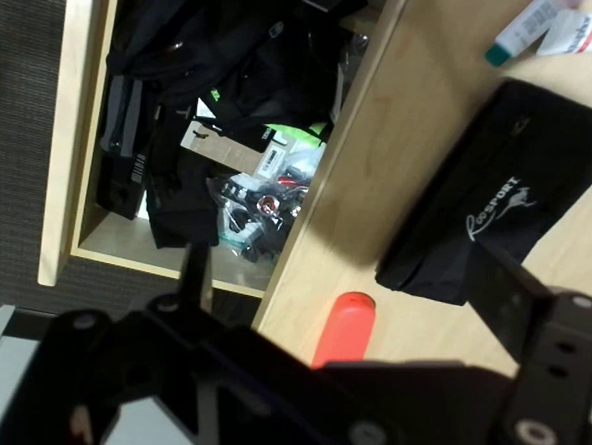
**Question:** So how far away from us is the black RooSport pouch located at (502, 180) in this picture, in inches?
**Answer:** about 12.3 inches

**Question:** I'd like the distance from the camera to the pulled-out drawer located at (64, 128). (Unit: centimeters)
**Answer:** about 41.2 centimeters

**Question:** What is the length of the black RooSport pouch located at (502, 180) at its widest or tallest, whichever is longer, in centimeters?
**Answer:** about 16.4 centimeters

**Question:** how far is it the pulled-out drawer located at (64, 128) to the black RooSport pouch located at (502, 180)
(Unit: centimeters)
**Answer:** about 34.7 centimeters

